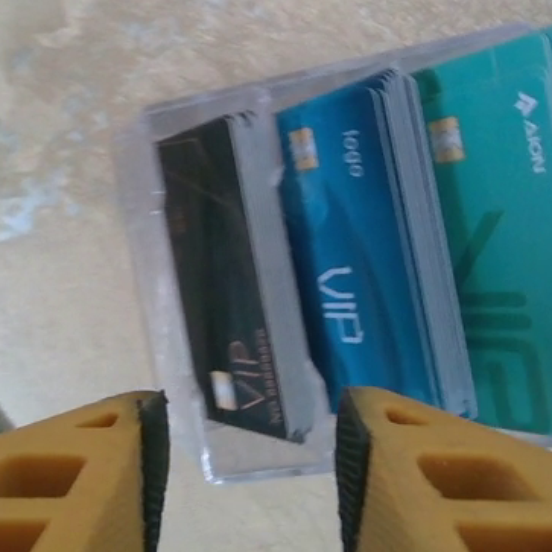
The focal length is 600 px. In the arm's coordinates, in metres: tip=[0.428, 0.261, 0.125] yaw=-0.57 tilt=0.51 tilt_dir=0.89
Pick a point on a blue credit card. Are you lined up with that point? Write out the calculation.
Blue credit card: at (348, 237)
Going straight down, the gripper lands at: (239, 336)
Offset right in the picture: about 0.028 m
Offset up in the picture: about 0.026 m
Picture right, in the arm's axes = (cos(yaw), sin(yaw)) = (cos(-0.57), sin(-0.57)) = (0.842, -0.540)
Picture up, in the arm's axes = (-sin(yaw), cos(yaw)) = (0.540, 0.842)
Move = offset right * picture right + offset up * picture up = 0.028 * (0.842, -0.540) + 0.026 * (0.540, 0.842) = (0.038, 0.007) m
New position = tip + move = (0.428, 0.261) + (0.038, 0.007) = (0.466, 0.268) m
Length of the move = sqrt(0.038^2 + 0.007^2) = 0.039 m
Lined up (within 0.02 m)? 0.039 >= 0.02, so no
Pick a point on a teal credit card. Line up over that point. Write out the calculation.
Teal credit card: at (523, 203)
Going straight down, the gripper lands at: (239, 336)
Offset right in the picture: about 0.067 m
Offset up in the picture: about 0.035 m
Picture right, in the arm's axes = (cos(yaw), sin(yaw)) = (cos(-0.57), sin(-0.57)) = (0.842, -0.540)
Picture up, in the arm's axes = (-sin(yaw), cos(yaw)) = (0.540, 0.842)
Move = offset right * picture right + offset up * picture up = 0.067 * (0.842, -0.540) + 0.035 * (0.540, 0.842) = (0.075, -0.007) m
New position = tip + move = (0.428, 0.261) + (0.075, -0.007) = (0.503, 0.254) m
Length of the move = sqrt(0.075^2 + (-0.007)^2) = 0.075 m
Already lined up (within 0.02 m)? 0.075 >= 0.02, so no
